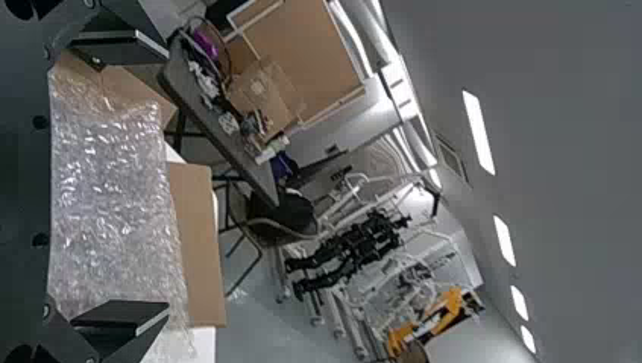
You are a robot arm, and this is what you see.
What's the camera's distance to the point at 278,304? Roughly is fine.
Close to 280 cm.

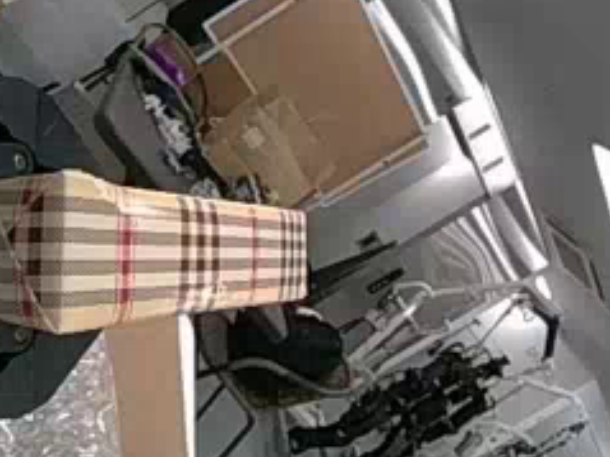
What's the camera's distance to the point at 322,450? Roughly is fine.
Close to 339 cm.

